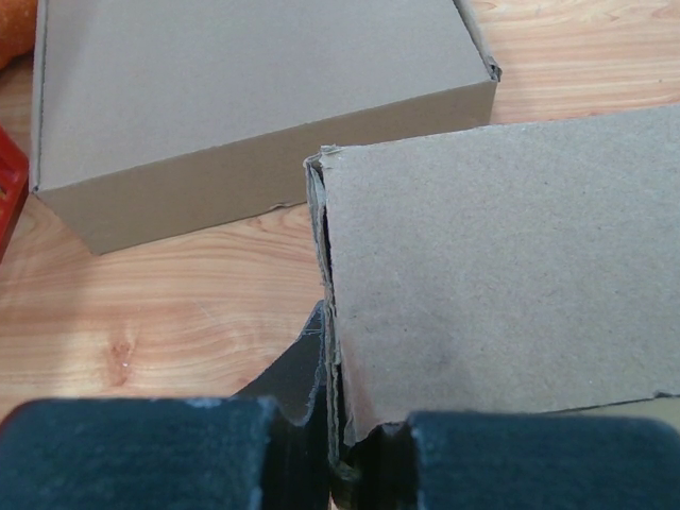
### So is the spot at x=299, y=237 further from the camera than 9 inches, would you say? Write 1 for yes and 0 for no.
1

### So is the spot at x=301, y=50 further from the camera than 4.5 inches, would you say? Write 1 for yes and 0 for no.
1

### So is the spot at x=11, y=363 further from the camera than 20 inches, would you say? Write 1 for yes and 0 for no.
0

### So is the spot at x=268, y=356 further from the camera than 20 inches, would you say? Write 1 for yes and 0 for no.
0

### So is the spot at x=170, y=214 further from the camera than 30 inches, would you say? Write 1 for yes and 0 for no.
0

